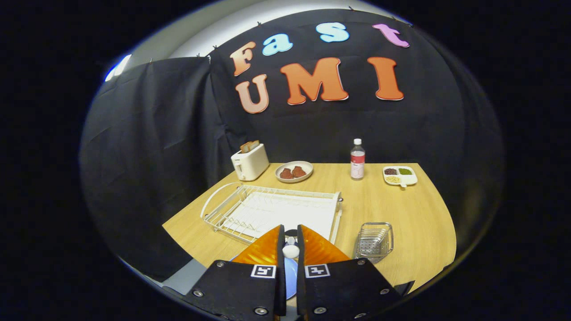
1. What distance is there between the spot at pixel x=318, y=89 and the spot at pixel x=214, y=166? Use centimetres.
about 96.8 cm
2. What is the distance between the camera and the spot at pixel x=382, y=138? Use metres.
about 0.620 m
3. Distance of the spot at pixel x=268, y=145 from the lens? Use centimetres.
about 100.6 cm
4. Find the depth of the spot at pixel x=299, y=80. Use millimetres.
about 680 mm
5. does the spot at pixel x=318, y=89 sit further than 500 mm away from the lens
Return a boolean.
true
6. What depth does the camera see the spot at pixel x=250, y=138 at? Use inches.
about 41.6 in
